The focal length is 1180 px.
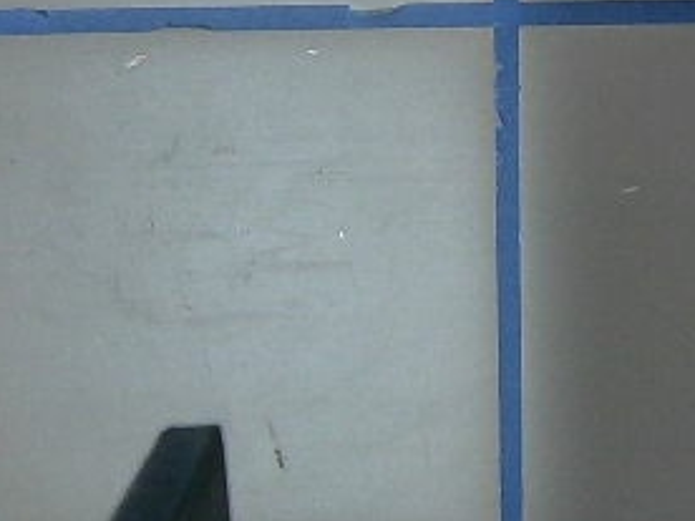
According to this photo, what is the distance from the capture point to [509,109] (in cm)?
47.9

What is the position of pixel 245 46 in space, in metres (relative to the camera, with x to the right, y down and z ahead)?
(-0.042, -0.088, 0.487)

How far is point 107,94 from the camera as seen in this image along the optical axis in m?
0.501

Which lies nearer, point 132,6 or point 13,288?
point 132,6

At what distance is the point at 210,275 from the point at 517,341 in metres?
0.135

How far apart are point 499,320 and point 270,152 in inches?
4.76

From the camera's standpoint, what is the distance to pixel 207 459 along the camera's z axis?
14.1cm

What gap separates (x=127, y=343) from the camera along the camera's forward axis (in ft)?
1.748

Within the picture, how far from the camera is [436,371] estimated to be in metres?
0.517

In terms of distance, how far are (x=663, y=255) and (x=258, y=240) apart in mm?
172

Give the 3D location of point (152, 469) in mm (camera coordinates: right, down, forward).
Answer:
(-21, 23, 137)

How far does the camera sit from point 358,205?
500mm

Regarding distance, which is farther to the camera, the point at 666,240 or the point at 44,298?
the point at 44,298

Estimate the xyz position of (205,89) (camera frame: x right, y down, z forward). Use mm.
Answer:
(-58, -71, 495)

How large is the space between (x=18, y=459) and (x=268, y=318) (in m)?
0.133

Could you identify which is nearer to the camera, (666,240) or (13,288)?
(666,240)

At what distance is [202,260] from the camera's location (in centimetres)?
51.7

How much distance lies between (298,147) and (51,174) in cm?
10.6

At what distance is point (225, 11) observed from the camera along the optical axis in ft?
1.586

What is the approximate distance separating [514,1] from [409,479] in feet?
0.709

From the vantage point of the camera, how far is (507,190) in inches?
19.26
